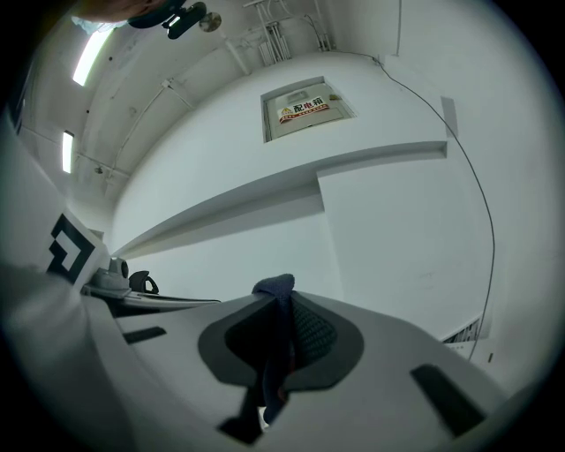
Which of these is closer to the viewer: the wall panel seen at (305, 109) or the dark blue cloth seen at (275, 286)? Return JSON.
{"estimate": "dark blue cloth"}
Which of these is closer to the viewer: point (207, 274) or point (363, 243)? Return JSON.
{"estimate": "point (363, 243)"}
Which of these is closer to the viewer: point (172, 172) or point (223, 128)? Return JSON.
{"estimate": "point (223, 128)"}
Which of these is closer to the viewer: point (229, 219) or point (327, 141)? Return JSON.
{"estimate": "point (327, 141)"}
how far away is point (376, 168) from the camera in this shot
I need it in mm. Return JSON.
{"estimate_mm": 445}
